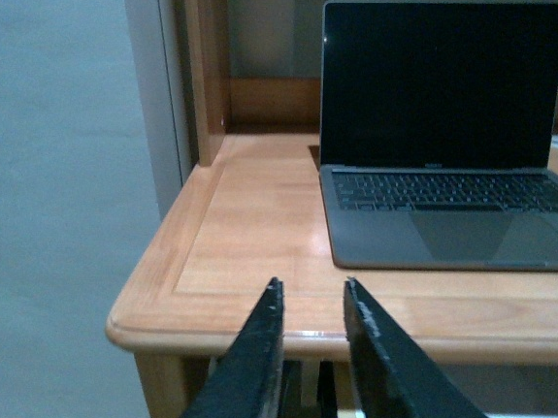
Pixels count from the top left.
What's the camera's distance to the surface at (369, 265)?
~32.9 cm
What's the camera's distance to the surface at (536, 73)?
~48.5 cm
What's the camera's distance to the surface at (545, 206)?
~41.4 cm
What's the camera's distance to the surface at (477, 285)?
~31.0 cm
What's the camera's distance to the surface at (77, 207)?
~55.7 cm
